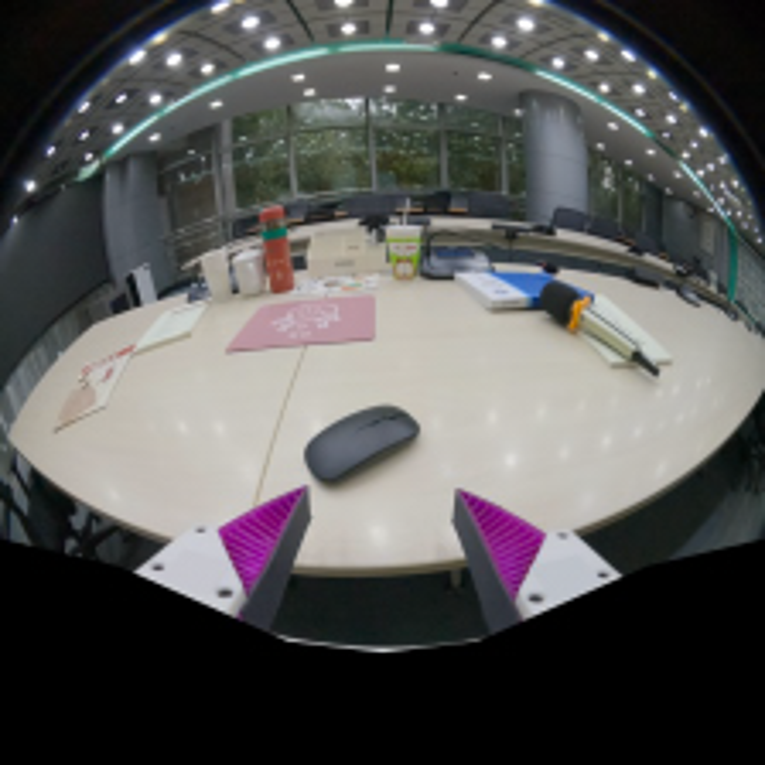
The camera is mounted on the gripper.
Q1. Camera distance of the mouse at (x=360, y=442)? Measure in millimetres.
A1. 258 millimeters.

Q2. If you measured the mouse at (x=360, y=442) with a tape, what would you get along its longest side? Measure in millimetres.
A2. 106 millimeters.

